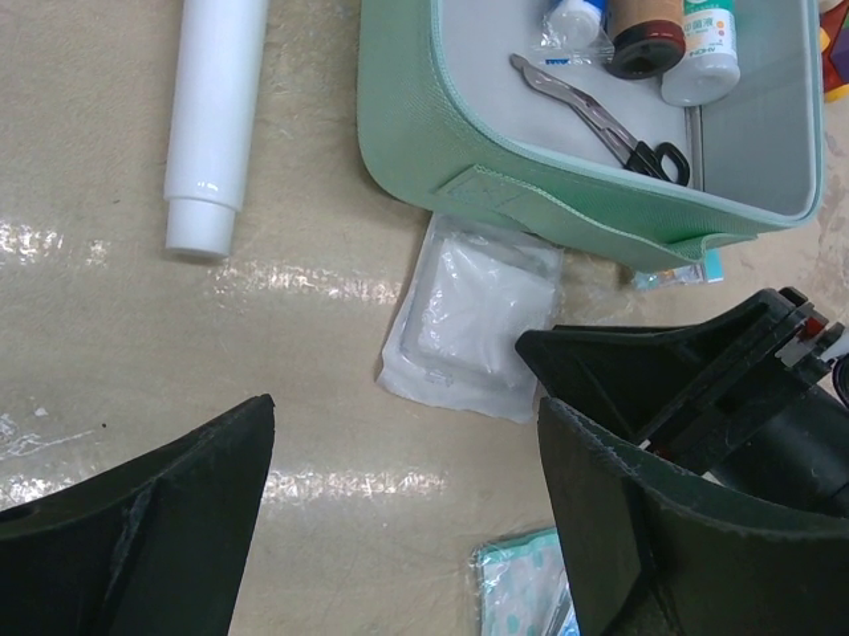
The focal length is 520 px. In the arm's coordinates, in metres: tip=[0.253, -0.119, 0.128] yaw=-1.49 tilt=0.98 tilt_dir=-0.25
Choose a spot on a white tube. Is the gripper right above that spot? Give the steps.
White tube: at (222, 39)
Going straight down, the gripper lands at: (309, 384)
Error right in the image: about -0.047 m
Error up in the image: about 0.143 m
Image right, in the arm's axes = (cos(yaw), sin(yaw)) = (cos(-1.49), sin(-1.49)) = (0.081, -0.997)
Image up, in the arm's axes = (-sin(yaw), cos(yaw)) = (0.997, 0.081)
Move = error right * image right + error up * image up = -0.047 * (0.081, -0.997) + 0.143 * (0.997, 0.081) = (0.139, 0.058) m
New position = tip + move = (0.253, -0.119) + (0.139, 0.058) = (0.392, -0.061) m
Distance to move = sqrt(0.139^2 + 0.058^2) = 0.151 m
Lined up (within 0.02 m)? 0.151 >= 0.02, so no
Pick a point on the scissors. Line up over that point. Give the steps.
Scissors: at (634, 155)
Going straight down, the gripper lands at: (309, 384)
Error right in the image: about 0.197 m
Error up in the image: about 0.141 m
Image right, in the arm's axes = (cos(yaw), sin(yaw)) = (cos(-1.49), sin(-1.49)) = (0.081, -0.997)
Image up, in the arm's axes = (-sin(yaw), cos(yaw)) = (0.997, 0.081)
Move = error right * image right + error up * image up = 0.197 * (0.081, -0.997) + 0.141 * (0.997, 0.081) = (0.157, -0.185) m
New position = tip + move = (0.253, -0.119) + (0.157, -0.185) = (0.410, -0.304) m
Distance to move = sqrt(0.157^2 + (-0.185)^2) = 0.243 m
Already lined up (within 0.02 m)? 0.243 >= 0.02, so no
